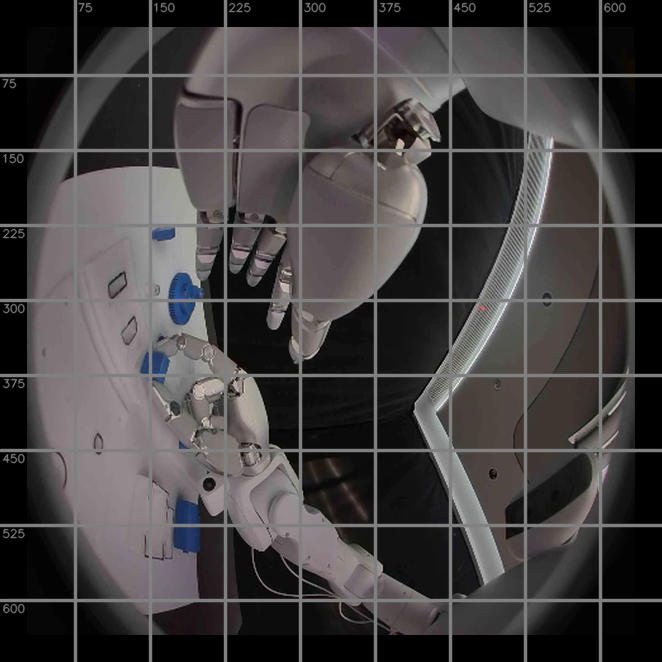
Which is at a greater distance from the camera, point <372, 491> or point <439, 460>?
It would be point <439, 460>.
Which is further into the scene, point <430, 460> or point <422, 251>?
Point <430, 460>.
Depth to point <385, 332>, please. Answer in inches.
I'd estimate 30.7 in.
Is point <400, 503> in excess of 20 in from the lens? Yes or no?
yes
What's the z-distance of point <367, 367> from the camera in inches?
Roughly 33.5 in from the viewpoint.
